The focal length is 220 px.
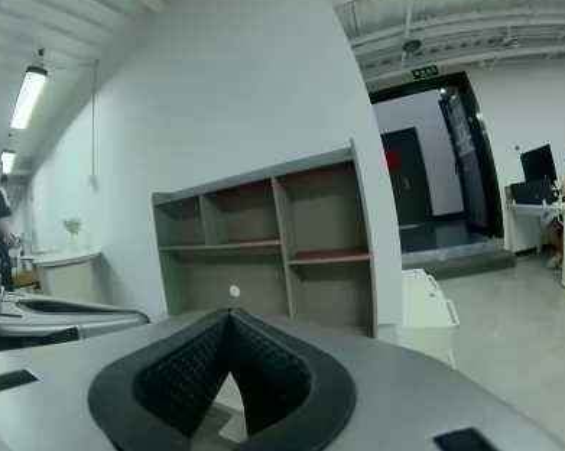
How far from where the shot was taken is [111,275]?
1.274 meters

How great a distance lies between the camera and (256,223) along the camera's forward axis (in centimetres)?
84.4

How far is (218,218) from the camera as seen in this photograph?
86.8 cm

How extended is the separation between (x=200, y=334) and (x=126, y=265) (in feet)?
4.871

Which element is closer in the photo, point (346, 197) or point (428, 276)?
point (346, 197)

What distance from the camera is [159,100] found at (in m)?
0.954

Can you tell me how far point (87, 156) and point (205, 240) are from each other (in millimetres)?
1536

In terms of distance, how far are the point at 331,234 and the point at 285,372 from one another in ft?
2.285

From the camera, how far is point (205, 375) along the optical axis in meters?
0.084

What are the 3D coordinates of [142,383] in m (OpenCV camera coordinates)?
(-0.039, 0.050, 0.051)

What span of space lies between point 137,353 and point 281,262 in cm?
77.7

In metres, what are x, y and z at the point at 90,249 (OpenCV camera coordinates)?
(-1.562, 0.247, 1.378)

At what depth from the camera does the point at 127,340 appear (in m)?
0.066

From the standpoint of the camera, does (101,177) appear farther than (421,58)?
No

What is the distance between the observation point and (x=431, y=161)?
3.702 m

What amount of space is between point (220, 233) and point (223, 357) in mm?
806

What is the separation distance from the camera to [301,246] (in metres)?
0.792

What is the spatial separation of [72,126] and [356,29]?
308.5 centimetres

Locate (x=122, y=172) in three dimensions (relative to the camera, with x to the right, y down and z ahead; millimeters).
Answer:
(-1017, -324, 1124)

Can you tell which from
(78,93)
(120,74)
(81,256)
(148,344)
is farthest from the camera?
(78,93)

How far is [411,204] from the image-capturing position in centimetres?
457.0

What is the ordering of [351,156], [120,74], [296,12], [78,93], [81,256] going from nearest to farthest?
[351,156] < [296,12] < [81,256] < [120,74] < [78,93]
